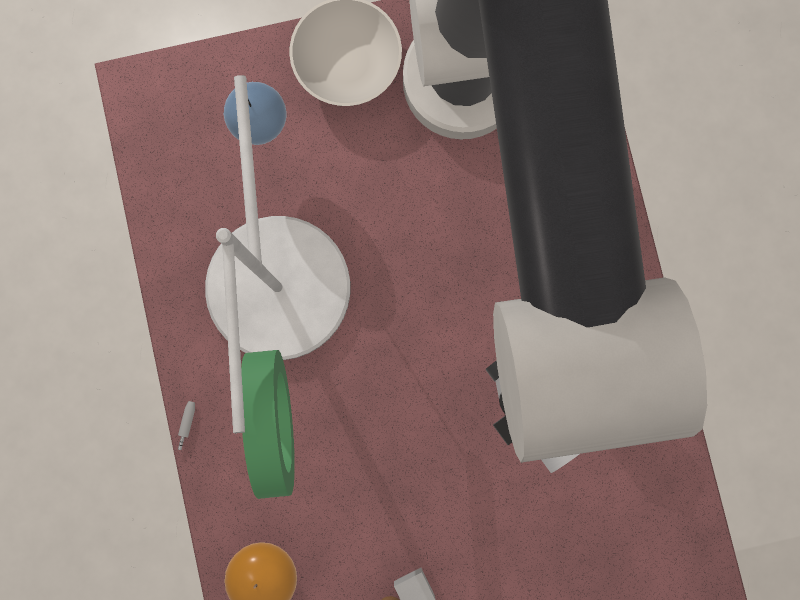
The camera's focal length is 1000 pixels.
the plug at x=186, y=422 camera distance - 39 inches.
distance between the bowl at x=345, y=51 and the ball at x=260, y=113 - 6 inches.
point x=256, y=391 distance from viewpoint - 28 inches.
